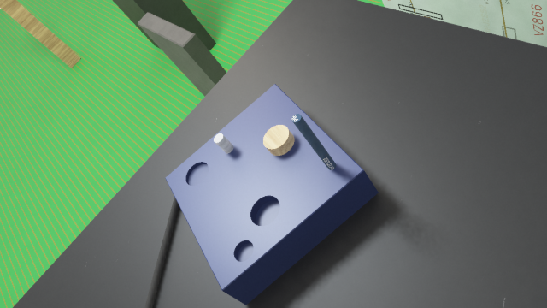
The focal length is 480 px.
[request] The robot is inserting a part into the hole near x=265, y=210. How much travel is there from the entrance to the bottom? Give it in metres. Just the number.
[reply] 0.007
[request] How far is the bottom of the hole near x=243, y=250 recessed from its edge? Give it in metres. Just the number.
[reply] 0.005
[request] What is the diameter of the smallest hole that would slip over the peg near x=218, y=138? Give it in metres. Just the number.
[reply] 0.008
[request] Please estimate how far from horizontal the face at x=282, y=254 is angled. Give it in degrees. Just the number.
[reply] 90
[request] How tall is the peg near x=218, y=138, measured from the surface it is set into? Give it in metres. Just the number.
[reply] 0.014
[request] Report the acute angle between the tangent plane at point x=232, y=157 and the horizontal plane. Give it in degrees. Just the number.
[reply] 0
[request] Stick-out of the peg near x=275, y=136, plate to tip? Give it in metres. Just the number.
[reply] 0.008
